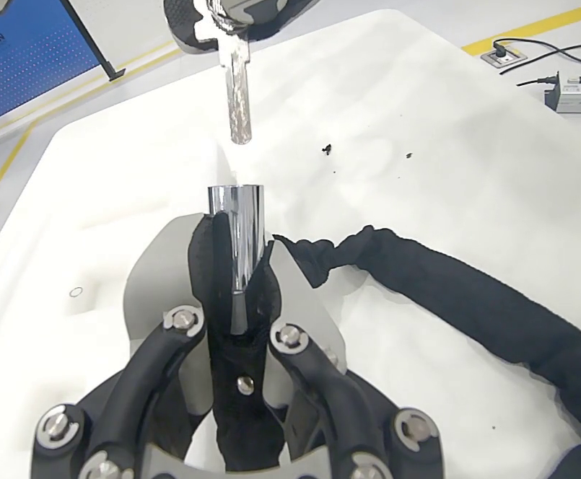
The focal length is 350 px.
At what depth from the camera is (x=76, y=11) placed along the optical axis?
2455 mm

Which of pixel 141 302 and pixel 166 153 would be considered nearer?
pixel 141 302

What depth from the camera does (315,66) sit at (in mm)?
483

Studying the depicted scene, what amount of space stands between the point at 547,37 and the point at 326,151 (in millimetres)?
1693

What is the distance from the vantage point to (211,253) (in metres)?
0.120

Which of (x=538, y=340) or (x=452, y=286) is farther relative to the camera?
(x=452, y=286)

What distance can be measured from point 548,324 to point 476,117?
22.1 centimetres

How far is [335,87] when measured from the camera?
43.2 cm

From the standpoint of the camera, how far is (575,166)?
27.0 centimetres

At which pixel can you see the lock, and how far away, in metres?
[237,237], 0.121 metres

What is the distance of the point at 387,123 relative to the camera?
35.9 cm

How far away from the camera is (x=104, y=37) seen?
265.6 cm

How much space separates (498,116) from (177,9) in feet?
1.005

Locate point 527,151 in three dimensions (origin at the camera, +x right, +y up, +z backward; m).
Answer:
(0.184, 0.068, -0.291)

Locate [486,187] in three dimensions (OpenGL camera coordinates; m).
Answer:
(0.144, 0.039, -0.276)

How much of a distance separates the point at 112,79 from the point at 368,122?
3.223 m

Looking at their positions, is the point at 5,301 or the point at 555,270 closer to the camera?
the point at 555,270

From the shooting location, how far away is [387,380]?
0.637 ft
